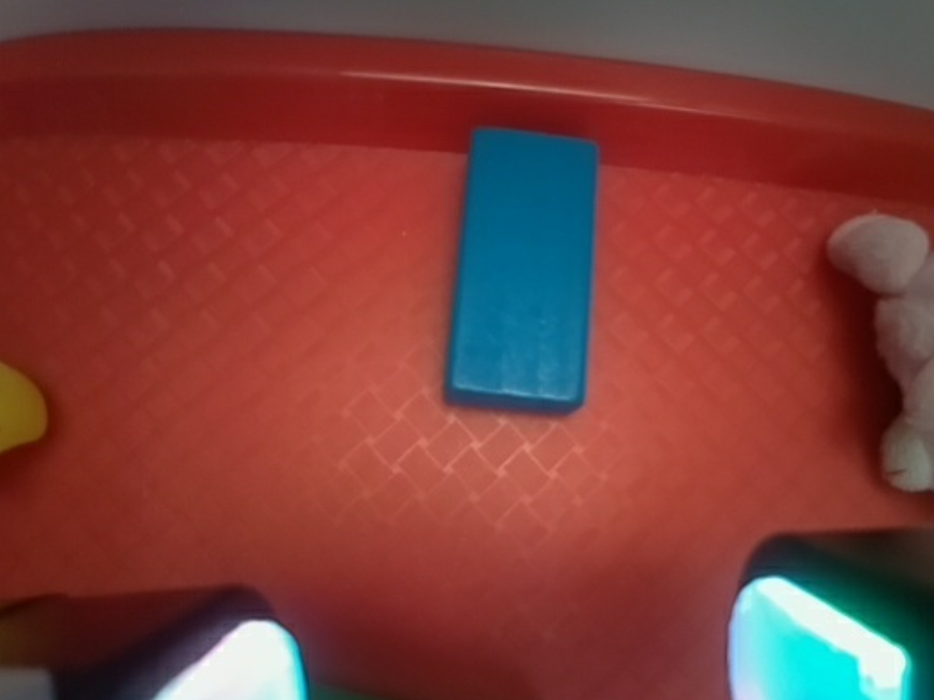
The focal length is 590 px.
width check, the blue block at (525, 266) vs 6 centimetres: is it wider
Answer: No.
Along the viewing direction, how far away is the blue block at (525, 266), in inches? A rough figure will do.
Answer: Maybe 5 inches.
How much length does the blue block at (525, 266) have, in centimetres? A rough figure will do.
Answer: Probably 6 centimetres.
